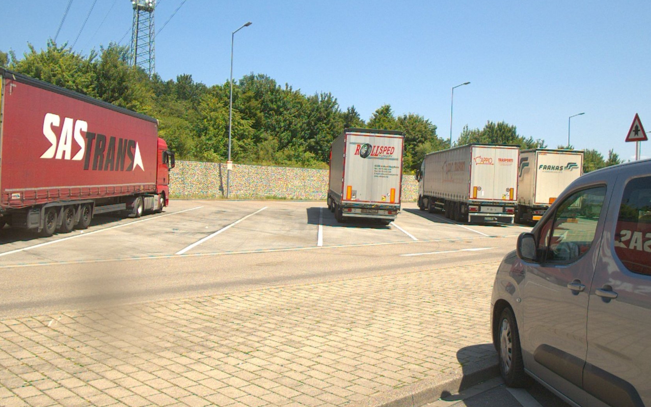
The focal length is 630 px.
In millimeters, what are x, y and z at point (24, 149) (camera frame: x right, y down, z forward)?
(-7507, -1281, 15773)

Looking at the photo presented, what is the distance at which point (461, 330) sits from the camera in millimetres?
6773

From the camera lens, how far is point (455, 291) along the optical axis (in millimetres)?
9389

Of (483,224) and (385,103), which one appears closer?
(483,224)

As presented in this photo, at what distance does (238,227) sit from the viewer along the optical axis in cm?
2375

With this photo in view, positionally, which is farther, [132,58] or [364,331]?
[132,58]

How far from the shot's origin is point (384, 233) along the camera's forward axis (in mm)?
24295

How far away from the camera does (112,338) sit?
5.94 meters

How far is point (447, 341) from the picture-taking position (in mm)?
6356

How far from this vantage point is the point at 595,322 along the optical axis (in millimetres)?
3787

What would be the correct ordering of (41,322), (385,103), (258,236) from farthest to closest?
1. (385,103)
2. (258,236)
3. (41,322)

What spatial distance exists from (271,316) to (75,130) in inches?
553

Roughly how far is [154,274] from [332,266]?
358 centimetres

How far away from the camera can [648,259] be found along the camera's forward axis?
3288mm

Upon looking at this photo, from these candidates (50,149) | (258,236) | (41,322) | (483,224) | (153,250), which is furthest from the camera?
(483,224)

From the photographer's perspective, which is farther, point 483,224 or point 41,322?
point 483,224

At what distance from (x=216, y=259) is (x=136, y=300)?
231 inches

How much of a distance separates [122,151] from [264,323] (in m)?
18.3

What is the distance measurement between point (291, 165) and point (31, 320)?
163 feet

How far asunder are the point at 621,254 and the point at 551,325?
0.97 metres

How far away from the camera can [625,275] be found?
3.52 metres

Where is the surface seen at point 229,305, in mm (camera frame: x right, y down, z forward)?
(-1189, 1199, 7789)

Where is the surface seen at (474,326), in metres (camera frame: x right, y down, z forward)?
(1.66, 1.31, 7.03)
